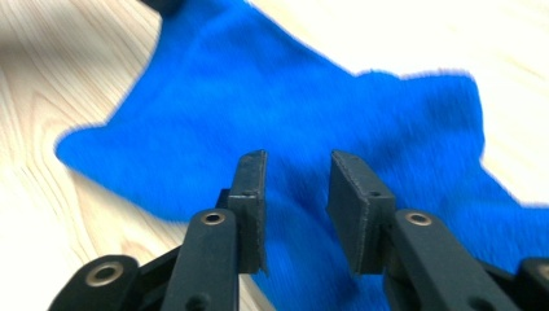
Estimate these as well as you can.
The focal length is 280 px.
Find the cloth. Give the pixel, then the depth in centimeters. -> (259, 83), 17.3 cm
